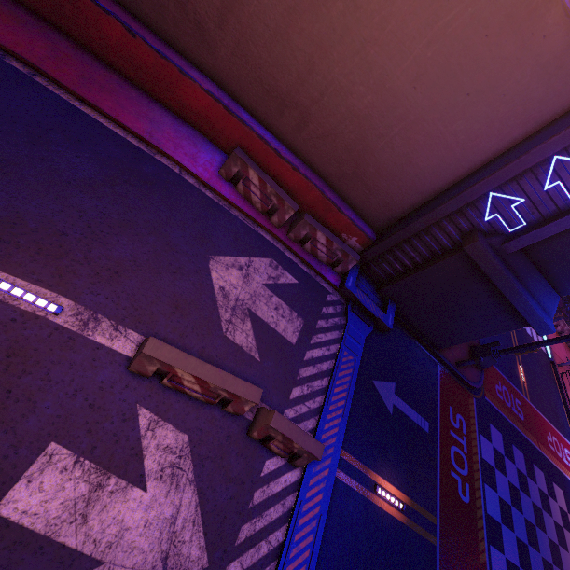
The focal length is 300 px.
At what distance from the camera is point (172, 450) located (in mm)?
5568

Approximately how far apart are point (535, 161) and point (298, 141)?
623 centimetres

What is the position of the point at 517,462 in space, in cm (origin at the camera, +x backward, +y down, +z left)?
(-1307, 779, -1024)

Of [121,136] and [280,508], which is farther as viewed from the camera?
[121,136]

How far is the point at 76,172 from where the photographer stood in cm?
658

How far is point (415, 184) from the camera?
30.0 ft

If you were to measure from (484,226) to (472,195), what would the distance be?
1231mm

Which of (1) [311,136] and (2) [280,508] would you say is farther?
(1) [311,136]

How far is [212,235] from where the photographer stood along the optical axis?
26.6 ft

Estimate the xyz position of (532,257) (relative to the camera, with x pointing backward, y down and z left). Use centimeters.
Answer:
(-888, -85, -746)

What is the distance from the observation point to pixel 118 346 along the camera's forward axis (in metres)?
5.73

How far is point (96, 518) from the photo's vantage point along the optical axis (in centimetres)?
463

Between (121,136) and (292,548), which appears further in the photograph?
(121,136)

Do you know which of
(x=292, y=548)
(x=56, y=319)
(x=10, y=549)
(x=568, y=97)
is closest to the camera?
(x=10, y=549)

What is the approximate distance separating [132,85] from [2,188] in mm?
4780

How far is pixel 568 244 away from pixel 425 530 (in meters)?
8.99

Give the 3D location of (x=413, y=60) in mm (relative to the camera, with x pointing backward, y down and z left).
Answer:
(-7075, -5414, -3106)

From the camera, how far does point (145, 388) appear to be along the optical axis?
5.72m

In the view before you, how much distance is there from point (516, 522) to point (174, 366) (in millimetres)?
14233

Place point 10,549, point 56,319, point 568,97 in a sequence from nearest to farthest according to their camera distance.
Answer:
1. point 10,549
2. point 56,319
3. point 568,97

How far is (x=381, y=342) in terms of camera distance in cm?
1065

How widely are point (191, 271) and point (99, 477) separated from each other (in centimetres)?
423

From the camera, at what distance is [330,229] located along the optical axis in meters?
10.6
